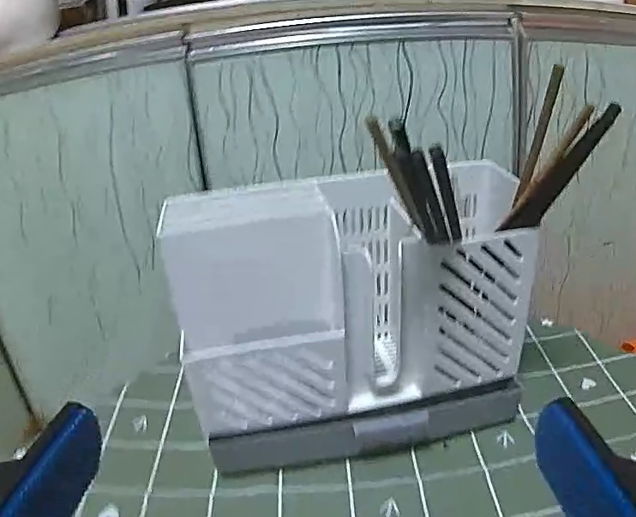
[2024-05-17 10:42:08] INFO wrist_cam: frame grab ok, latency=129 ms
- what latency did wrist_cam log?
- 129 ms
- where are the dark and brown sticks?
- They're standing in the right-hand part of the white plastic holder.
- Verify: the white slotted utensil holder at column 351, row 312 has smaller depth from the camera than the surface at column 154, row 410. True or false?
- True.
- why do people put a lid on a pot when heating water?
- It traps heat and steam, so the water boils faster and uses less energy.
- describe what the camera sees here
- A white plastic utensil holder with a few dark and brown sticks in it stands on a green gridded surface, with blue gripper tips at both lower edges.
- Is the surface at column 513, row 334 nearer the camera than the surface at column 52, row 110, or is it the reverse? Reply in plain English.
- The surface at column 513, row 334 is closest.
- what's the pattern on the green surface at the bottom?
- white grid lines with small white arrow or tree shapes
